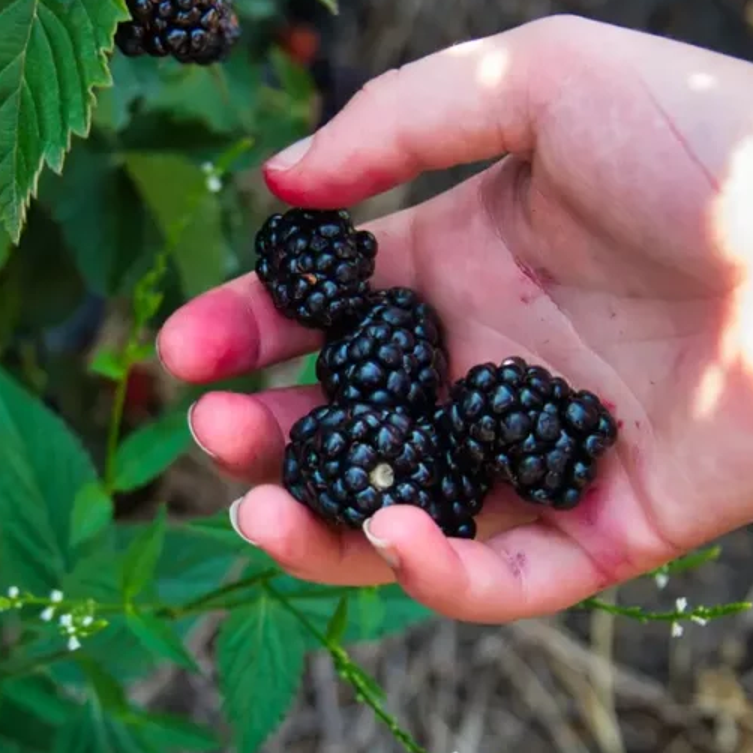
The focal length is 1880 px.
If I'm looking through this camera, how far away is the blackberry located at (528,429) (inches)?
13.7 in from the camera.

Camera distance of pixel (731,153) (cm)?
About 36.6 cm from the camera.

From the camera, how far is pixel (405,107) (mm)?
Its depth is about 360 mm.

